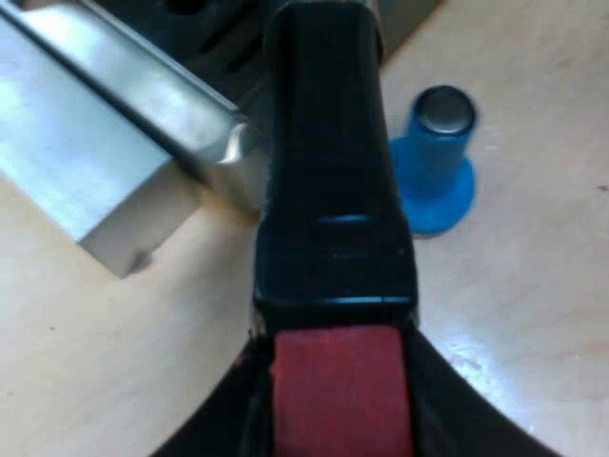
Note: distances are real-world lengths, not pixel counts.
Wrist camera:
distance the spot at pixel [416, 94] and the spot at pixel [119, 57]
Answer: Roughly 14.6 centimeters.
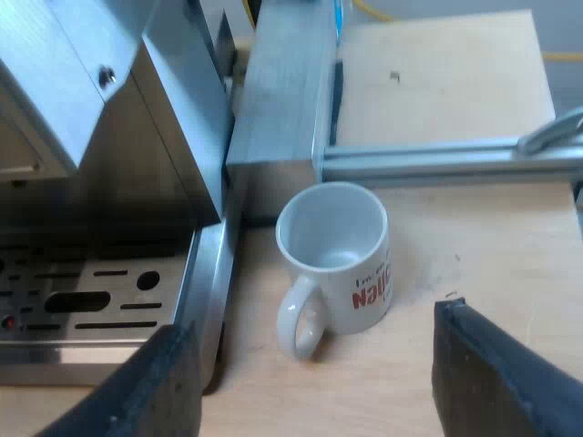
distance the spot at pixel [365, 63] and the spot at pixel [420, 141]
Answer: Roughly 14.7 centimeters.
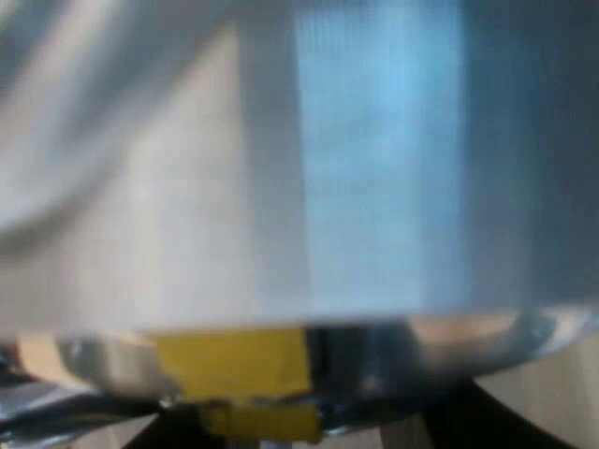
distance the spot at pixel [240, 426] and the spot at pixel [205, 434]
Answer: Roughly 0.5 centimeters.
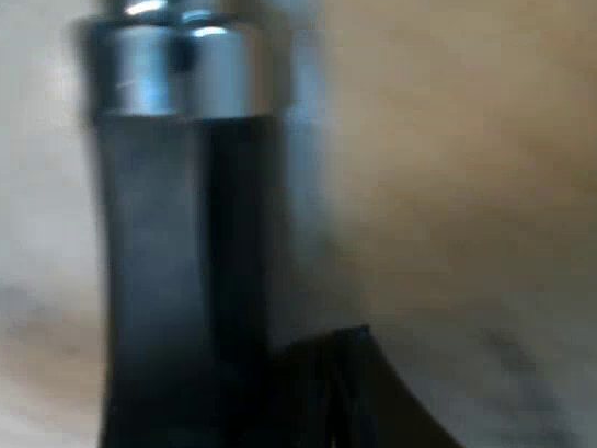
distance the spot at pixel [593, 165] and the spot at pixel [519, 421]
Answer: Roughly 4.6 centimeters.
